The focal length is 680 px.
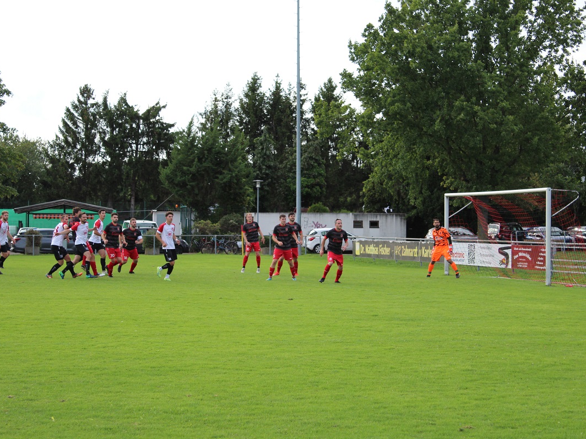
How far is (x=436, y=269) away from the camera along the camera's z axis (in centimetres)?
2718

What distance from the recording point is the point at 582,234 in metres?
36.6

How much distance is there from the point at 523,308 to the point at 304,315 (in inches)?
182

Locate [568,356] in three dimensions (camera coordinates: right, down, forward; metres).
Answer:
(3.29, 1.64, 8.15)

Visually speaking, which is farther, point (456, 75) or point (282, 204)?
point (282, 204)

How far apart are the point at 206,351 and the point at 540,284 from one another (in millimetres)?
14492

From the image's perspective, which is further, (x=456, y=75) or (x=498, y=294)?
(x=456, y=75)

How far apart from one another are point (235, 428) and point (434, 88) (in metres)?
36.8

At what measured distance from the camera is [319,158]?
70.3m

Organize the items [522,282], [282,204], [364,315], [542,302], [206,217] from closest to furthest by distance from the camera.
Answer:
1. [364,315]
2. [542,302]
3. [522,282]
4. [206,217]
5. [282,204]

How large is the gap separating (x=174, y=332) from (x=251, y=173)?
48074 millimetres

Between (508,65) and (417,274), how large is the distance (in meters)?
20.2

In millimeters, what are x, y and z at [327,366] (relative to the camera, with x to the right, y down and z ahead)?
(378, 1606, 7430)

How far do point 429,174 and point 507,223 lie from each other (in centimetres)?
1125

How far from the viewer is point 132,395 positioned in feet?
20.0

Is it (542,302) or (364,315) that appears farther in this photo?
(542,302)

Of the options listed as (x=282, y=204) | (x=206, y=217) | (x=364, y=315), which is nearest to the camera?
(x=364, y=315)

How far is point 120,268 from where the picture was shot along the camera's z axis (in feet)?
71.8

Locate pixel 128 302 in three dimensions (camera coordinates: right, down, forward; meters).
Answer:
(-3.27, 1.66, 13.51)

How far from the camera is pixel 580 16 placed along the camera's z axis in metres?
41.6

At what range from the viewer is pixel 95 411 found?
5.58m

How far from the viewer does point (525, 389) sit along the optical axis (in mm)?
6533

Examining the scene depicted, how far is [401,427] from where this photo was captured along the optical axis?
524 centimetres
